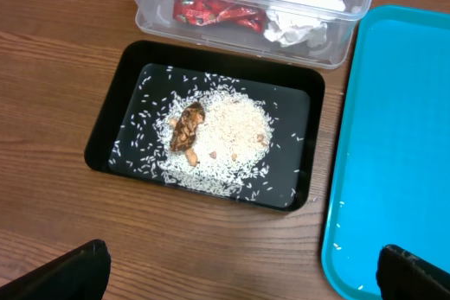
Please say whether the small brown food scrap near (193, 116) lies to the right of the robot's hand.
No
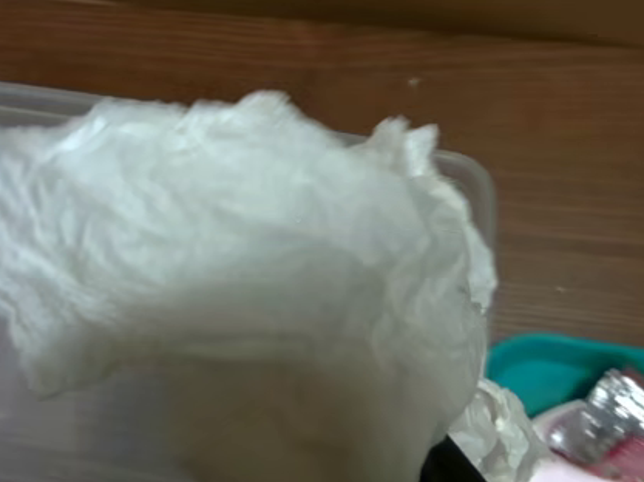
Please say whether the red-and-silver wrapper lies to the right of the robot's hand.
Yes
